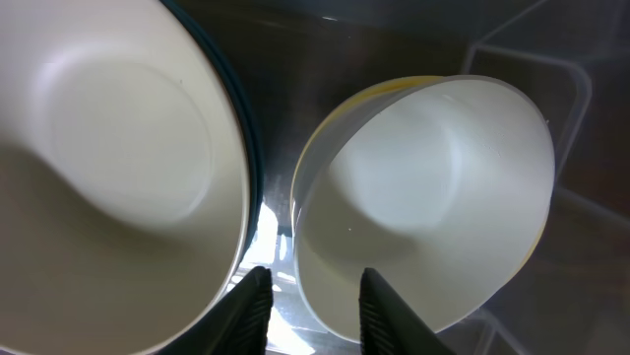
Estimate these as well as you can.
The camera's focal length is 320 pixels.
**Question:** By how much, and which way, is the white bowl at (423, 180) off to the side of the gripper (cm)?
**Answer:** 7.0 right

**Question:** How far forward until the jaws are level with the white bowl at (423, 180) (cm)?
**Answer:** 11.2

